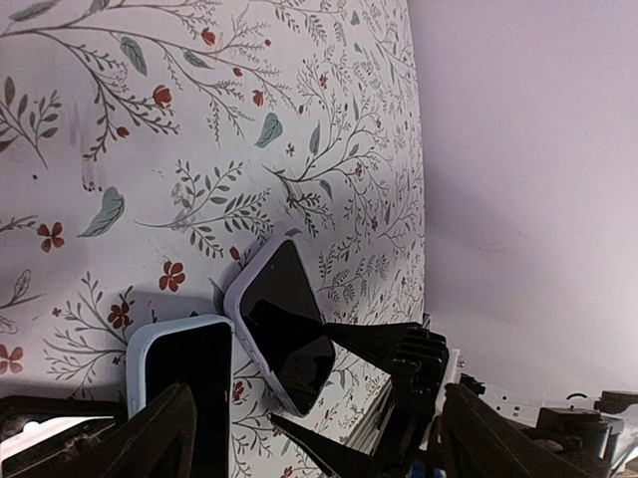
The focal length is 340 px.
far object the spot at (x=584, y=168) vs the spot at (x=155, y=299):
The spot at (x=584, y=168)
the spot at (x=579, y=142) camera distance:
48.0 cm
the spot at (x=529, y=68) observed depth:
49.7 cm
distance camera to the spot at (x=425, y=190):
65.5 cm
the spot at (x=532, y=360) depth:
59.9 cm
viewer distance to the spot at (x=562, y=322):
55.5 cm
